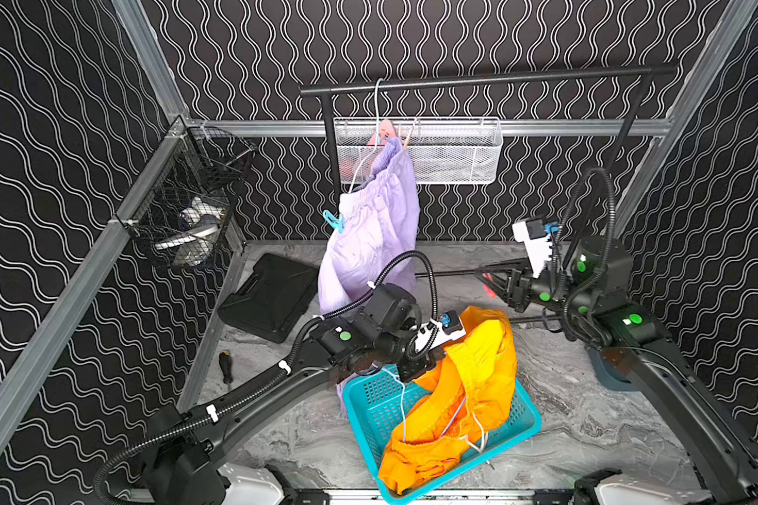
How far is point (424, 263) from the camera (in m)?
0.616
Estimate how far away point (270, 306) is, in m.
1.005
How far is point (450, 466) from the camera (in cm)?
74.3
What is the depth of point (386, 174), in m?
0.710
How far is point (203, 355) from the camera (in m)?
1.031
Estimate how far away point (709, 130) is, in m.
0.848
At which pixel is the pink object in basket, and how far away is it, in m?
(386, 130), 0.901 m
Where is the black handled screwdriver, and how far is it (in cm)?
(225, 359), 95.9 cm
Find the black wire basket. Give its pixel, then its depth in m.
(182, 218), 0.858 m
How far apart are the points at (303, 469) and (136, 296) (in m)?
0.501
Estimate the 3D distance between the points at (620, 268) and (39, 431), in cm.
87.1
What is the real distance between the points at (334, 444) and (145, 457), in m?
0.459
